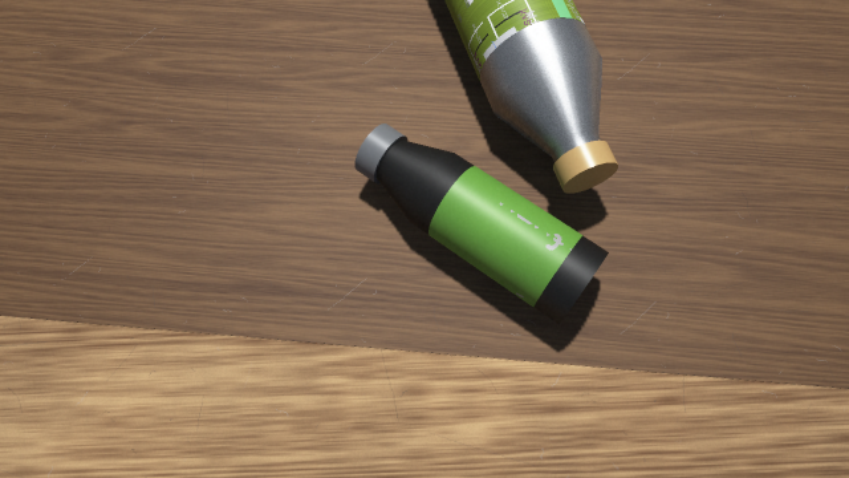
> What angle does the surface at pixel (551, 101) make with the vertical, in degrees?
55
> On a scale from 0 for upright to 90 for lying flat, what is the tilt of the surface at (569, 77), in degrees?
63
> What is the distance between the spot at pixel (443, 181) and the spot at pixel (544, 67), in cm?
7.6
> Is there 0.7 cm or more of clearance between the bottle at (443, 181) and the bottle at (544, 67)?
yes
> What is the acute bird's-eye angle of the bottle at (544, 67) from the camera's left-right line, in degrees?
71
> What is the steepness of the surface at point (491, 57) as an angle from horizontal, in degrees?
59
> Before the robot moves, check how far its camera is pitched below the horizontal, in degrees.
70
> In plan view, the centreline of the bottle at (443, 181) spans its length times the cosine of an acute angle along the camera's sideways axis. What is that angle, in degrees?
37
